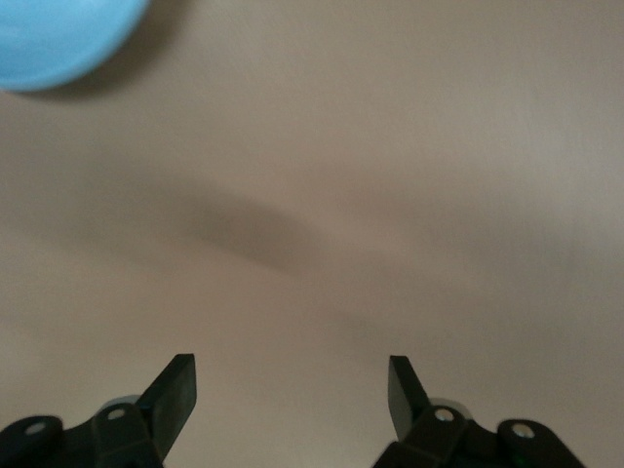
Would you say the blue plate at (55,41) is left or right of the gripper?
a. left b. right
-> a
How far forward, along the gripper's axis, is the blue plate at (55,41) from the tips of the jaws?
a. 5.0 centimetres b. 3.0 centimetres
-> a
